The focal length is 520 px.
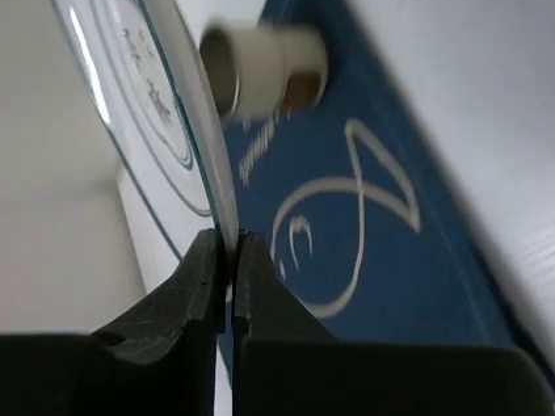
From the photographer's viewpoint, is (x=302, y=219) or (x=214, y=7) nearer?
(x=302, y=219)

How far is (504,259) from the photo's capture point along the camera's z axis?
29.3 cm

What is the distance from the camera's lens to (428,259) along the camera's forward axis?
0.334 meters

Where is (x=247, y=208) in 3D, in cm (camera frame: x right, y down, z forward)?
(-3.3, 0.0, 55.3)

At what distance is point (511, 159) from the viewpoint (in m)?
0.278

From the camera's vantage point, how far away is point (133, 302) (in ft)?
3.282

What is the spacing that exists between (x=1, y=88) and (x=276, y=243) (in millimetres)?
455

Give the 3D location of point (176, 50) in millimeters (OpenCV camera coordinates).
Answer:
(-23, -36, 116)

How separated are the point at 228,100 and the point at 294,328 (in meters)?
0.312

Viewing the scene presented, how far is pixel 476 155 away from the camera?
295 millimetres

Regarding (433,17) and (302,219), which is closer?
(433,17)

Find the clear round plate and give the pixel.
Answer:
(137, 62)

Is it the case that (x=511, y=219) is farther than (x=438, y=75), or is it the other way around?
(x=438, y=75)

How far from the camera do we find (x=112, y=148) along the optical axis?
3.118 feet

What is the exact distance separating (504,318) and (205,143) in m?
0.226

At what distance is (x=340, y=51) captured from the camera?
0.378 metres

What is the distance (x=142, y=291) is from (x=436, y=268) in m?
0.789

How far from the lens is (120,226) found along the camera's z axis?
41.48 inches
